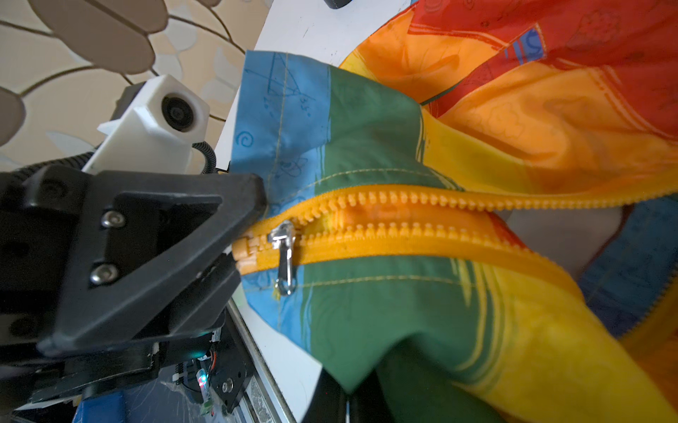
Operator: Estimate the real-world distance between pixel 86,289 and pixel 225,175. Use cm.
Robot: 6.4 cm.
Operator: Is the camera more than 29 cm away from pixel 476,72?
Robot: No.
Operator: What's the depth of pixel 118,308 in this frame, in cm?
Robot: 8.6 cm.
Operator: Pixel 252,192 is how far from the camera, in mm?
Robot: 97 mm.
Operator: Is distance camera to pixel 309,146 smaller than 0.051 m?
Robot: No.
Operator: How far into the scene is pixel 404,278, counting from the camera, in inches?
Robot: 2.9 in.
